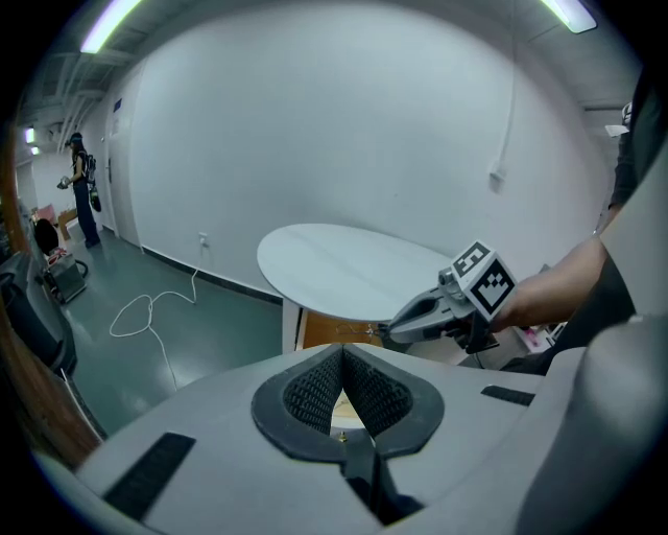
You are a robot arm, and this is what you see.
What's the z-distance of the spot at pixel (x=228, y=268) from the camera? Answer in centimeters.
111.5 cm
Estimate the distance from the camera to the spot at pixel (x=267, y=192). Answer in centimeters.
81.8 cm
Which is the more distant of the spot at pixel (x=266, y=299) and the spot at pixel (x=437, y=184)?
the spot at pixel (x=266, y=299)
